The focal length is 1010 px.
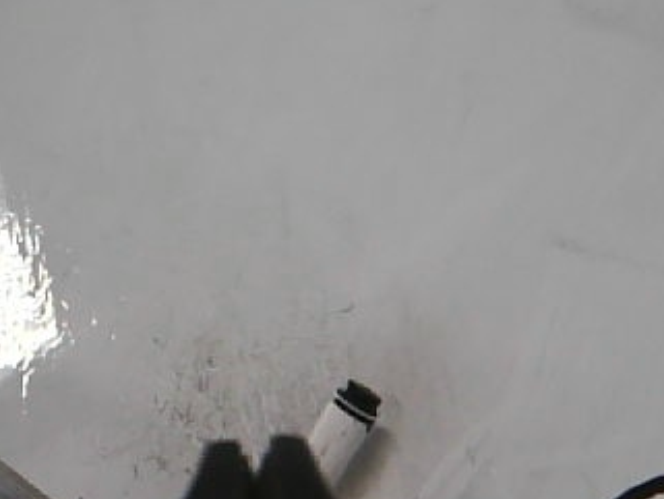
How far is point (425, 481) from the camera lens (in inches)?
12.81

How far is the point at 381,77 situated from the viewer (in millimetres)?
410

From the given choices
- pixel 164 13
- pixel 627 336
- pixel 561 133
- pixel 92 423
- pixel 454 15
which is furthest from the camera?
pixel 164 13

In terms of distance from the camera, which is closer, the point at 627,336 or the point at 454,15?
the point at 627,336

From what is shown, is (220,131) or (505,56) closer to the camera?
(505,56)

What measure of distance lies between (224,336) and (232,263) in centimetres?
3.3

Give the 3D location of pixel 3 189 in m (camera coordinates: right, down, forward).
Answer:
(-0.190, -0.035, 0.575)

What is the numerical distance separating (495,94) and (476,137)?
0.017 metres

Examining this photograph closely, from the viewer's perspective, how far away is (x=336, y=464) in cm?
34.8

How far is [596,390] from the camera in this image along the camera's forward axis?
0.301 meters

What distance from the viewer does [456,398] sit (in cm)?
33.0

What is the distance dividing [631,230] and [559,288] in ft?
0.091

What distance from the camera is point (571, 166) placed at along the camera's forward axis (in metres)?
0.336

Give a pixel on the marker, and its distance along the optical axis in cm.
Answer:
(342, 429), 35.0 cm

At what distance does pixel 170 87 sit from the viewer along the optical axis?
506mm

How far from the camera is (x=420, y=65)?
398 mm

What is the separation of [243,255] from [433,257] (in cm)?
9.7

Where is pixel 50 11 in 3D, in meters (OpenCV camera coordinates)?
(-0.176, -0.149, 0.621)
